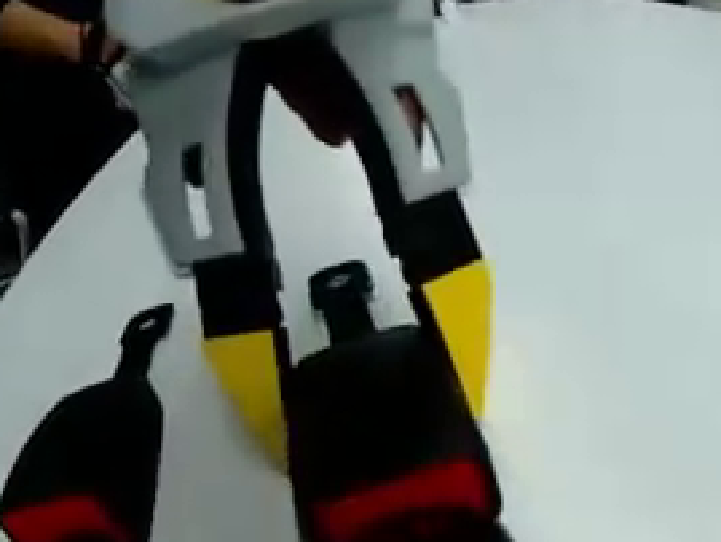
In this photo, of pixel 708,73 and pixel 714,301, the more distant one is pixel 708,73.
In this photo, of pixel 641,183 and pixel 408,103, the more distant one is pixel 641,183.
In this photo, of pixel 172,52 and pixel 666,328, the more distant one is pixel 666,328.
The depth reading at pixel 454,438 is 13 cm.
